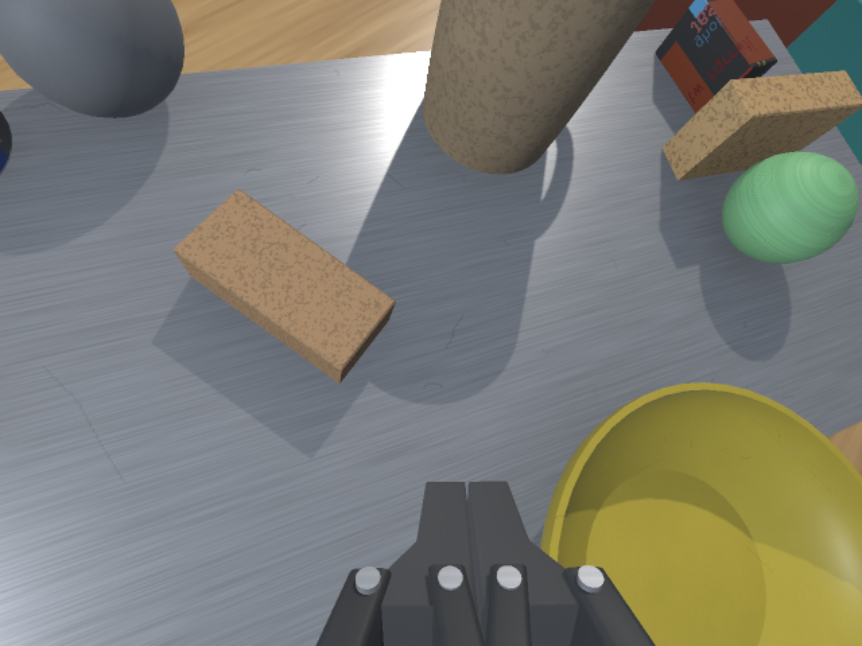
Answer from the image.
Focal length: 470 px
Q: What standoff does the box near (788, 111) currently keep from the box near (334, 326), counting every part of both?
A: Around 0.193 m
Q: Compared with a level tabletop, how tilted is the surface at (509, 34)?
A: Around 90°
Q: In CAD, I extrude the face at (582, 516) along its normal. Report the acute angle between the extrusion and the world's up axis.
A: Around 29°
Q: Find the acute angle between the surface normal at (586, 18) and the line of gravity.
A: Around 90°
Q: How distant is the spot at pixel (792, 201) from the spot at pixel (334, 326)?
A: Around 0.220 m
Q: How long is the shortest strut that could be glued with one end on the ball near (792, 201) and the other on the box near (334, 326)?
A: Around 0.186 m
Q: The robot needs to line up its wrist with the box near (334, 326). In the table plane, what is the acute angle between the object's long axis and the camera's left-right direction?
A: Around 34°
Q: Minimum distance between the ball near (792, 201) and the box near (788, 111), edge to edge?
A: Around 0.012 m
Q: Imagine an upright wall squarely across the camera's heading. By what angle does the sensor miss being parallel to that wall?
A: Around 68°
